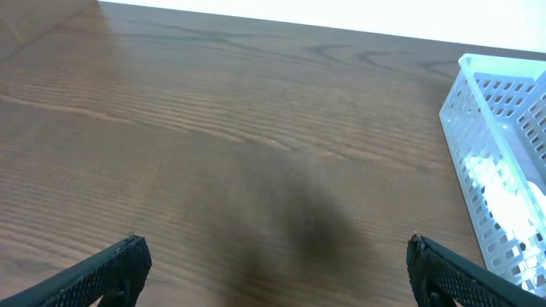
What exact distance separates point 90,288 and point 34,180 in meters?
0.345

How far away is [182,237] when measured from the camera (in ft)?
0.921

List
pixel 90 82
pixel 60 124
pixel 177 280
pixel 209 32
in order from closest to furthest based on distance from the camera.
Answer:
pixel 177 280
pixel 60 124
pixel 90 82
pixel 209 32

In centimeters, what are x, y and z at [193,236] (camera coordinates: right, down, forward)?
(-8.4, 8.4, 28.2)

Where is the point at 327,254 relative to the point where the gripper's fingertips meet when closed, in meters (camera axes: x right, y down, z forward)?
(0.052, 0.066, 0.178)

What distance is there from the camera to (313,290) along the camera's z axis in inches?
9.91

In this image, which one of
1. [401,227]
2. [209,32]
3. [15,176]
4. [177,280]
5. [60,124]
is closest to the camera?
[177,280]

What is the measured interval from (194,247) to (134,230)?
6.7cm

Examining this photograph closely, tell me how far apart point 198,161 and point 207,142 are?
32mm

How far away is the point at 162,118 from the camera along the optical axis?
390 mm

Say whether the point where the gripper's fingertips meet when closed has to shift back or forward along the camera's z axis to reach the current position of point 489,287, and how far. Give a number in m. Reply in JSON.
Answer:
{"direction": "back", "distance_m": 0.035}

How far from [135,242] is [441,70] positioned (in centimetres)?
55.0

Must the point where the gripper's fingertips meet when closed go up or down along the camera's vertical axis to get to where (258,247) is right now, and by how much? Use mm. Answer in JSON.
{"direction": "down", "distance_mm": 60}

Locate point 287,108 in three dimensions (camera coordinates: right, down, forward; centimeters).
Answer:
(1.9, -6.7, 40.9)

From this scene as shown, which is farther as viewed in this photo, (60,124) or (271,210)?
(60,124)

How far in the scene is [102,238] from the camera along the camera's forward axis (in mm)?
278

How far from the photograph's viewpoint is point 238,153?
0.353 meters

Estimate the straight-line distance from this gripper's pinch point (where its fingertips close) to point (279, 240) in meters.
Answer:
0.194

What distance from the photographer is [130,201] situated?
30.5 centimetres

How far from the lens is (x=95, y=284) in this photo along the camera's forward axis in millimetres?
69

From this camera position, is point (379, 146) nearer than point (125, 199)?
No

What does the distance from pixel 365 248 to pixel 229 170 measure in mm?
174

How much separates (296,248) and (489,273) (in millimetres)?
221

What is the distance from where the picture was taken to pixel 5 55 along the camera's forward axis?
0.483m

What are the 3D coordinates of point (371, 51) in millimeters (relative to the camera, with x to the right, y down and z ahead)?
(181, -193, 520)

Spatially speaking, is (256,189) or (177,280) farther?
(256,189)

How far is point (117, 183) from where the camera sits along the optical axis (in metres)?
0.319
